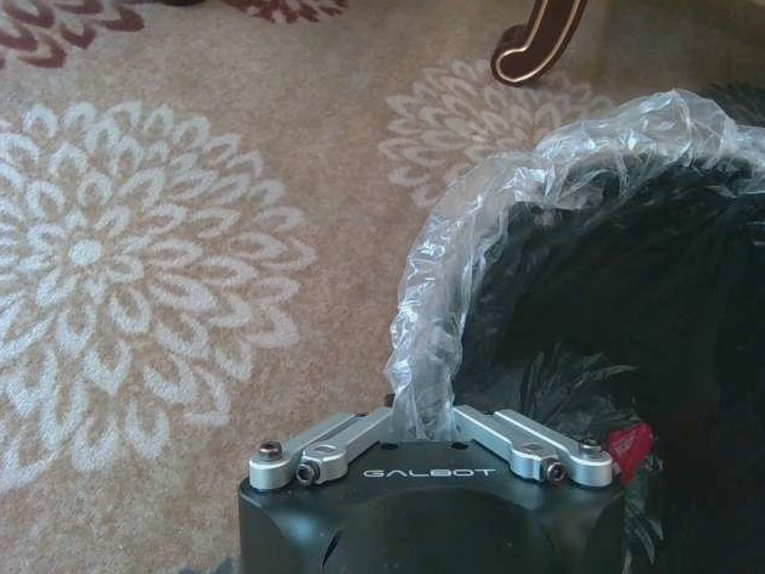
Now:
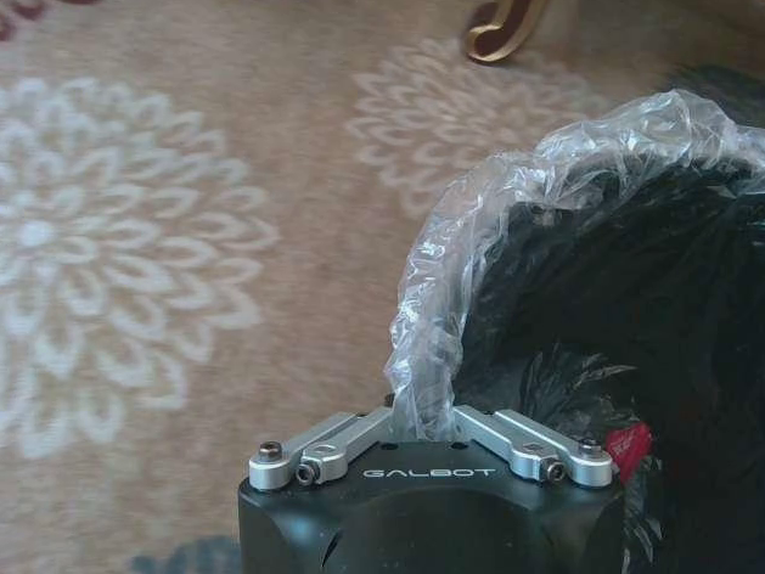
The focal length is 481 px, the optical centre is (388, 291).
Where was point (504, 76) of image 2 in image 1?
[532, 96]
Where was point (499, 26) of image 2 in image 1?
[525, 47]
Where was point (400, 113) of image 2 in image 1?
[431, 134]
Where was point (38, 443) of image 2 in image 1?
[90, 456]
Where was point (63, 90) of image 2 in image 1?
[110, 114]
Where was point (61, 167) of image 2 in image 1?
[108, 188]
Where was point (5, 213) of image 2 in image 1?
[58, 233]
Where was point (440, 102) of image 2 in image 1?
[470, 123]
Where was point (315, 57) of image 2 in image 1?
[348, 80]
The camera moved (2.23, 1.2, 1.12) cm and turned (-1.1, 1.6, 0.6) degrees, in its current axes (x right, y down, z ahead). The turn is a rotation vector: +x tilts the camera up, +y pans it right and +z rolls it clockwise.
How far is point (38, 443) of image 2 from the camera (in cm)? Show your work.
Same point in image 1: (90, 456)
Lens distortion: small
Without the rotation = (90, 456) rotated by (1.1, -1.6, -0.6) degrees = (75, 452)
Parallax in x = 75 - 38 = 37 px
Pixels from centre = 75 - 388 = -313 px
Depth = (focal length * move right - pixels from centre * move ahead) / parallax = (481 * 2.23 - (-313) * 1.12) / 37 = (1072.63 - (-350.56)) / 37 = 1423.19 / 37 = 38.5 cm
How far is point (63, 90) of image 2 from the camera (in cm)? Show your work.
Same point in image 1: (110, 114)
Lens distortion: small
Without the rotation = (110, 114) rotated by (1.1, -1.6, -0.6) degrees = (88, 103)
Parallax in x = 88 - 63 = 25 px
Pixels from centre = 88 - 388 = -300 px
Depth = (focal length * move right - pixels from centre * move ahead) / parallax = (481 * 2.23 - (-300) * 1.12) / 25 = (1072.63 - (-336)) / 25 = 1408.63 / 25 = 56.3 cm
